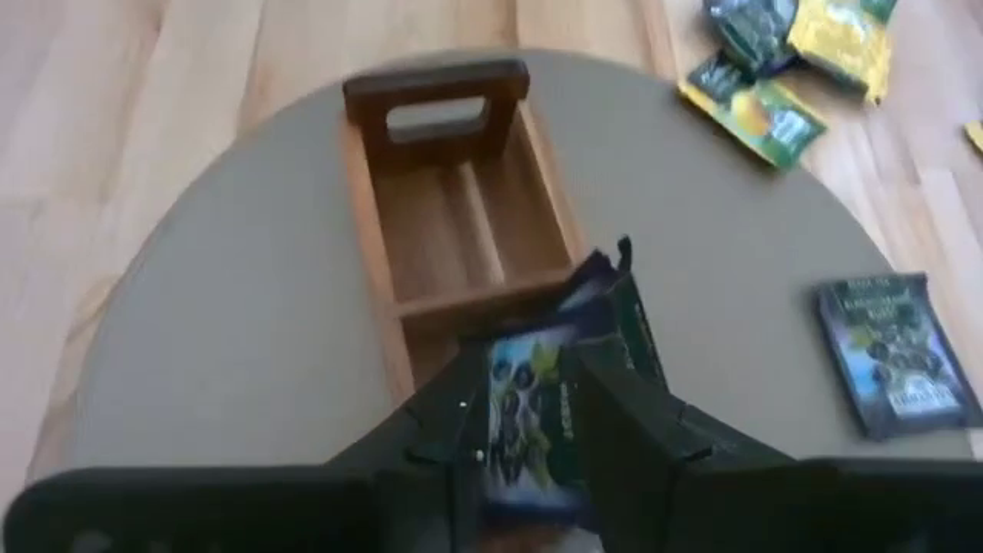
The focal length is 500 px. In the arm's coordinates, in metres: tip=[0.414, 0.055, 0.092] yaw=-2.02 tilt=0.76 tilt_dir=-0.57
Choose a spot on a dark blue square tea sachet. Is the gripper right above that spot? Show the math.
Dark blue square tea sachet: at (527, 403)
Going straight down, the gripper lands at: (507, 396)
Offset right in the picture ≈ 0.006 m
Offset up in the picture ≈ -0.001 m
Picture right, in the arm's axes = (cos(yaw), sin(yaw)) = (cos(-2.02), sin(-2.02)) = (-0.434, -0.901)
Picture up, in the arm's axes = (-sin(yaw), cos(yaw)) = (0.901, -0.434)
Move = offset right × picture right + offset up × picture up = 0.006 × (-0.434, -0.901) + (-0.001) × (0.901, -0.434) = (-0.004, -0.005) m
Target = tip + move = (0.414, 0.055) + (-0.004, -0.005) = (0.410, 0.050) m
Distance to move = √((-0.004)² + (-0.005)²) = 0.006 m
Lined up (within 0.02 m)? 0.006 < 0.02, so yes
